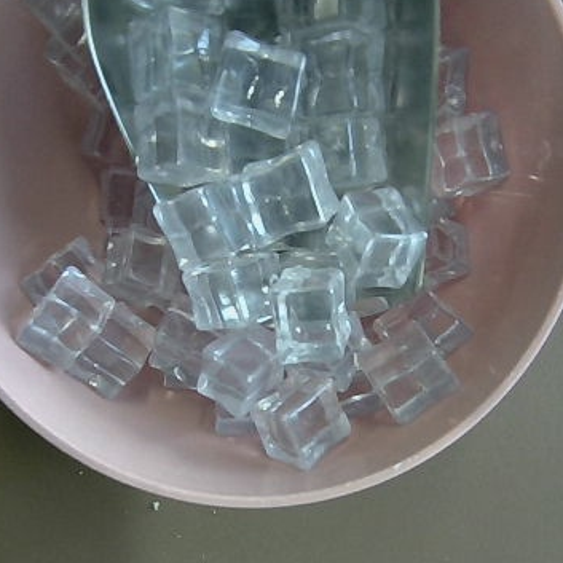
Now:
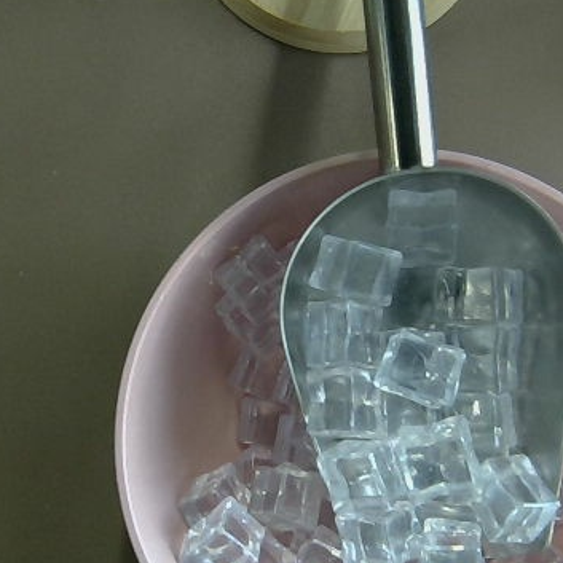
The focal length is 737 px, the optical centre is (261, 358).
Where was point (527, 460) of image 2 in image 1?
[396, 193]
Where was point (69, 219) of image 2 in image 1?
out of view
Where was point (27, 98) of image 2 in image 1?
out of view
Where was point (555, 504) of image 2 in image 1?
[422, 235]
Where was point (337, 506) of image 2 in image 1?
[182, 262]
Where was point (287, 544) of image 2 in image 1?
[148, 318]
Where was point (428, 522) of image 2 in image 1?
[286, 272]
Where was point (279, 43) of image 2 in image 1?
out of view
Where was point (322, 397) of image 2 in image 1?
[154, 136]
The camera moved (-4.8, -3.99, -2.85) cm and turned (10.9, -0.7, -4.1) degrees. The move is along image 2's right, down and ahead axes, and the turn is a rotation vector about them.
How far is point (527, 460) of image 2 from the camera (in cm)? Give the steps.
Match in image 1: (396, 193)
Lens distortion: small
Without the rotation = (396, 193) rotated by (-10.9, 0.7, 4.1) degrees = (408, 346)
Parallax in x = 408 − 527 = -119 px
Pixels from centre = 408 − 261 = 147 px
Depth = (focal length × move right − pixels from centre × move ahead) / parallax = (737 × (-4.8) − 147 × (-2.85)) / (-119) = (-3537.6 − (-418.95)) / (-119) = -3118.65 / (-119) = 26.2 cm
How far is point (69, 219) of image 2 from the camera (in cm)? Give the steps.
Match in image 1: out of view, so can't triangulate
Depth ≈ 35.2 cm
